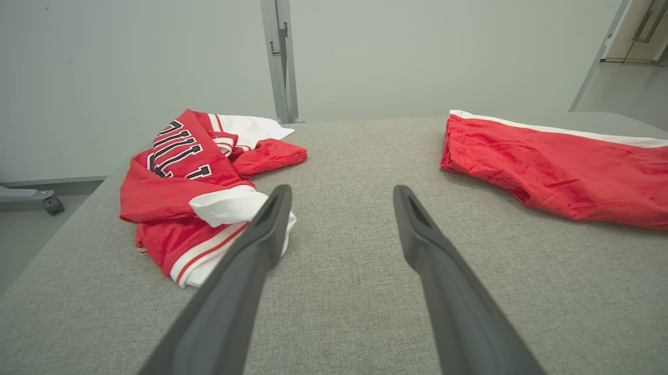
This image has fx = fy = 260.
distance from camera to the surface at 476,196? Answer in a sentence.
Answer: The estimated depth of the surface at 476,196 from the camera is 26.6 cm.
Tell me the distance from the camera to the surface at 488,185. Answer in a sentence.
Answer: The scene depth at the surface at 488,185 is 27.7 cm.
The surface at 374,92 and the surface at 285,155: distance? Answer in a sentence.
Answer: The estimated distance from the surface at 285,155 to the surface at 374,92 is 50.6 cm.
